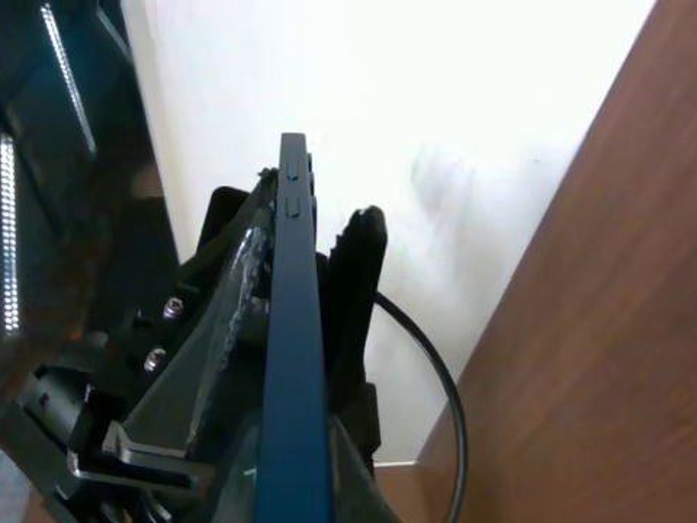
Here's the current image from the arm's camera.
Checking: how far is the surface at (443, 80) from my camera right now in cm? about 38.9 cm
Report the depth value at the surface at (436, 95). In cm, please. about 39.7 cm
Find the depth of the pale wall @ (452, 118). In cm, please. about 41.4 cm
